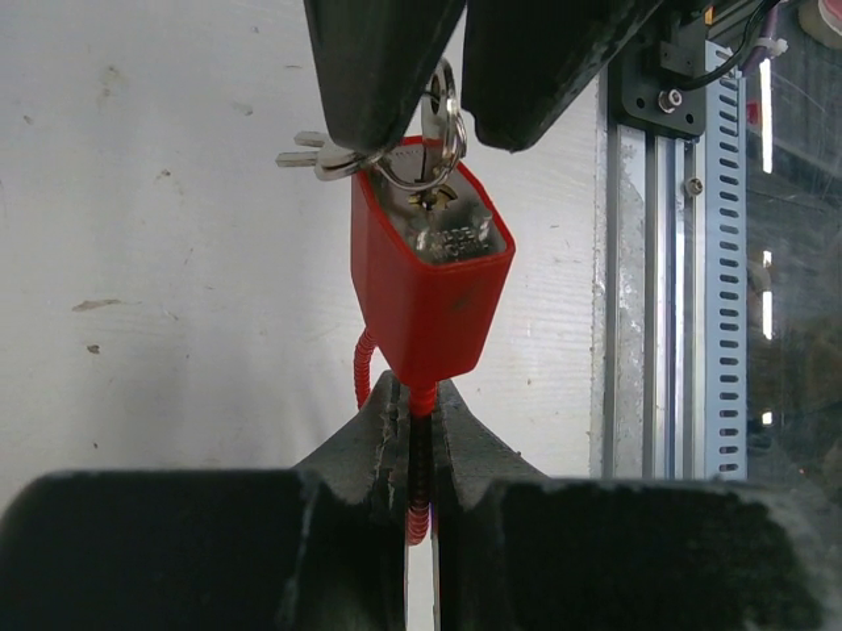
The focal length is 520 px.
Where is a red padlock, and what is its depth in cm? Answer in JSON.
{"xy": [430, 257], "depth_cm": 7.3}
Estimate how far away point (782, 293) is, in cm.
34.8
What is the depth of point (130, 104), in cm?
19.8
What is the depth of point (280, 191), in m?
0.219
